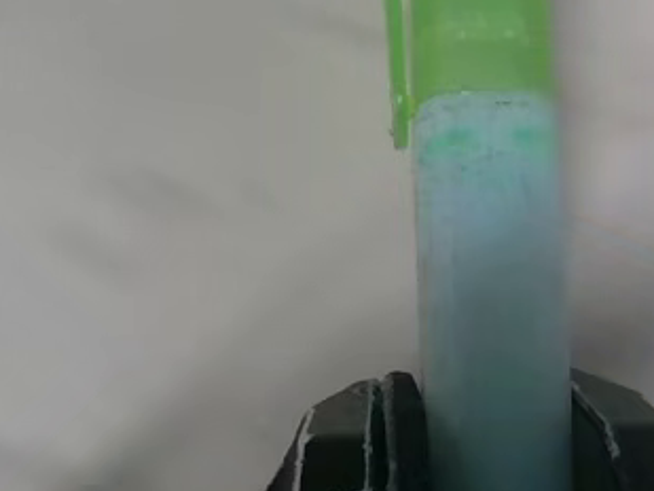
how far away is the surface at (227, 398) from the camera in this shot
The camera is 0.110 meters from the surface at (227, 398).

Does the photo show a highlighter? Reply YES or NO.
YES

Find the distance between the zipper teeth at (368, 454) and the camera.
I can't spot any zipper teeth.

Camera-to-surface at (257, 312) range?
Roughly 0.112 meters from the viewpoint.

